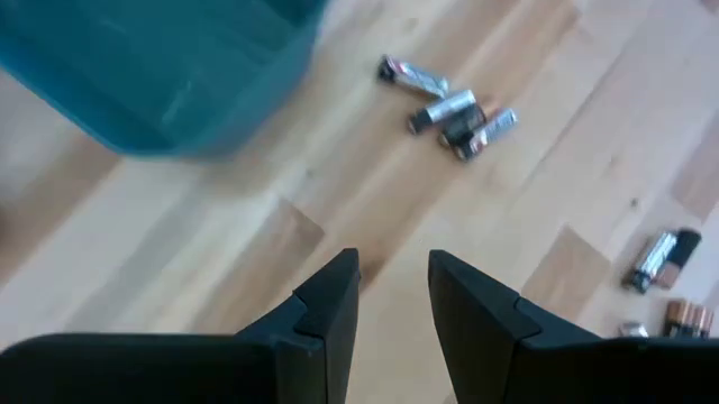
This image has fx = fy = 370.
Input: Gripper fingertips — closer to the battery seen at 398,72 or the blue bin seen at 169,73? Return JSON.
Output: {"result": "battery"}
